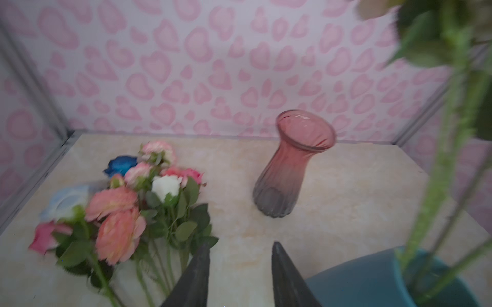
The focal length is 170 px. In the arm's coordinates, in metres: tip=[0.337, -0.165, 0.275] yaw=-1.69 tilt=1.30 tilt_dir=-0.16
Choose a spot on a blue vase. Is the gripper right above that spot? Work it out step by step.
Blue vase: at (364, 283)
Where the gripper would land: below the picture
Offset right in the picture ≈ 0.129 m
Offset up in the picture ≈ 0.005 m
Picture right, in the arm's axes = (cos(yaw), sin(yaw)) = (cos(-1.69), sin(-1.69)) = (-0.119, -0.993)
Picture up, in the arm's axes = (-sin(yaw), cos(yaw)) = (0.993, -0.119)
Move = offset right · picture right + offset up · picture up = 0.129 · (-0.119, -0.993) + 0.005 · (0.993, -0.119) = (-0.010, -0.129) m
New position = tip + move = (0.337, -0.165) + (-0.010, -0.129) = (0.327, -0.294) m
Distance to move = √((-0.010)² + (-0.129)²) = 0.129 m
Lined up (within 0.02 m)? 0.129 ≥ 0.02, so no
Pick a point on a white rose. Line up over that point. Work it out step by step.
White rose: at (166, 184)
Where the gripper would land: below the picture
Offset right in the picture ≈ -0.112 m
Offset up in the picture ≈ 0.176 m
Picture right, in the arm's axes = (cos(yaw), sin(yaw)) = (cos(-1.69), sin(-1.69)) = (-0.119, -0.993)
Picture up, in the arm's axes = (-sin(yaw), cos(yaw)) = (0.993, -0.119)
Move = offset right · picture right + offset up · picture up = -0.112 · (-0.119, -0.993) + 0.176 · (0.993, -0.119) = (0.188, 0.090) m
New position = tip + move = (0.337, -0.165) + (0.188, 0.090) = (0.525, -0.075) m
Distance to move = √(0.188² + 0.090²) = 0.208 m
Lined up before the move (within 0.02 m)? 0.208 ≥ 0.02, so no
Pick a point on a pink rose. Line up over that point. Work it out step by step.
Pink rose: at (122, 228)
Where the gripper would land: below the picture
Offset right in the picture ≈ -0.151 m
Offset up in the picture ≈ 0.088 m
Picture right, in the arm's axes = (cos(yaw), sin(yaw)) = (cos(-1.69), sin(-1.69)) = (-0.119, -0.993)
Picture up, in the arm's axes = (-sin(yaw), cos(yaw)) = (0.993, -0.119)
Move = offset right · picture right + offset up · picture up = -0.151 · (-0.119, -0.993) + 0.088 · (0.993, -0.119) = (0.105, 0.139) m
New position = tip + move = (0.337, -0.165) + (0.105, 0.139) = (0.442, -0.026) m
Distance to move = √(0.105² + 0.139²) = 0.174 m
Lined up before the move (within 0.02 m)? 0.174 ≥ 0.02, so no
